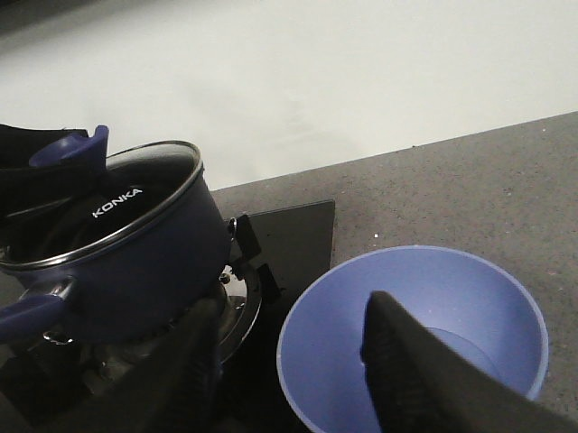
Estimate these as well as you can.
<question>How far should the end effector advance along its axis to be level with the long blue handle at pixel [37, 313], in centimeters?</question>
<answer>14.0 cm</answer>
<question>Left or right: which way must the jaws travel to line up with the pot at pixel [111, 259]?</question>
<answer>left</answer>
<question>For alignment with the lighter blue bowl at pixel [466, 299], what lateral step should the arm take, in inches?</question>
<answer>4.7 in right</answer>
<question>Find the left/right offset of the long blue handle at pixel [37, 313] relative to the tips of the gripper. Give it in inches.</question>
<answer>6.2 in left</answer>
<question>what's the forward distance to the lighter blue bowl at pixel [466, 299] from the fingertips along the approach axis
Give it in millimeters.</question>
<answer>159 mm</answer>
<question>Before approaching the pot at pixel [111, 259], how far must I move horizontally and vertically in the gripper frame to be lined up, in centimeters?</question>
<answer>11.9 cm left, 6.6 cm down</answer>
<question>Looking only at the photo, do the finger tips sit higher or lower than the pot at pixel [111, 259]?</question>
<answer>lower</answer>
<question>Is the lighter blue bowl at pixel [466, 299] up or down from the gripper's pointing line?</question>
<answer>down</answer>
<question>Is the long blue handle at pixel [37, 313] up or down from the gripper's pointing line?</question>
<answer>down</answer>
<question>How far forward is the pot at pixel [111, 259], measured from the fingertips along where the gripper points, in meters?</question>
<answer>0.169 m</answer>
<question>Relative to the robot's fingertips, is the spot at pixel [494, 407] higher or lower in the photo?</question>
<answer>lower</answer>
